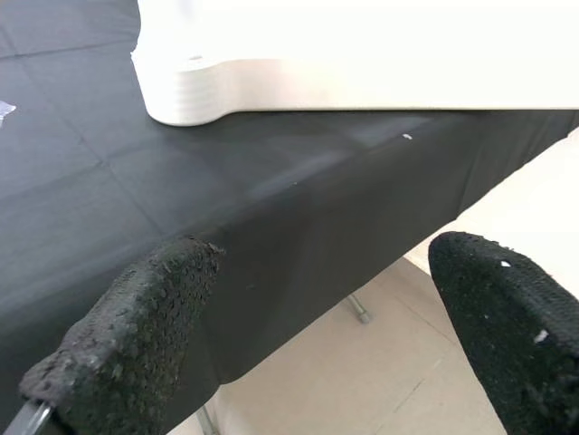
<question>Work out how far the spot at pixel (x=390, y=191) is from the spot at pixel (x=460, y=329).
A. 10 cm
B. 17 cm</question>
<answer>B</answer>
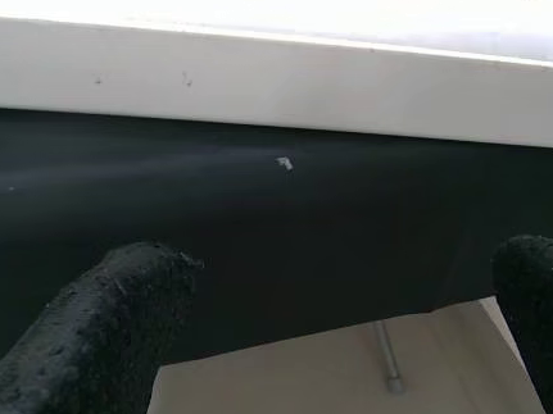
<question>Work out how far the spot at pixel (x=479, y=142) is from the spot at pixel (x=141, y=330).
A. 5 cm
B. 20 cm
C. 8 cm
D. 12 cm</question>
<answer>D</answer>
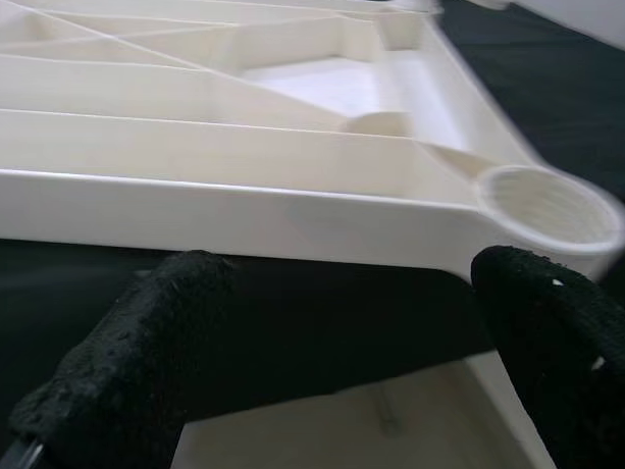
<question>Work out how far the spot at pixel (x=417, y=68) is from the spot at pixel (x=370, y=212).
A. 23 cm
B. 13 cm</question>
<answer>A</answer>
